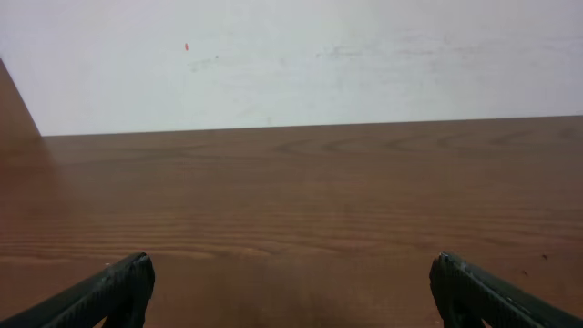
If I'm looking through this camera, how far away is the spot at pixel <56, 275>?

The depth is 0.305 m.

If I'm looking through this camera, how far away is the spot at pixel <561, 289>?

The depth is 0.271 m.

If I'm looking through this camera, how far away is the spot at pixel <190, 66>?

The depth is 0.562 m.

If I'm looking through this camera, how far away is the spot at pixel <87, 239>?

The depth is 0.350 m.

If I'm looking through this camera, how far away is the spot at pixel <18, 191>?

The depth is 0.447 m.

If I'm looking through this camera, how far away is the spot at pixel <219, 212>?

The depth is 0.385 m.

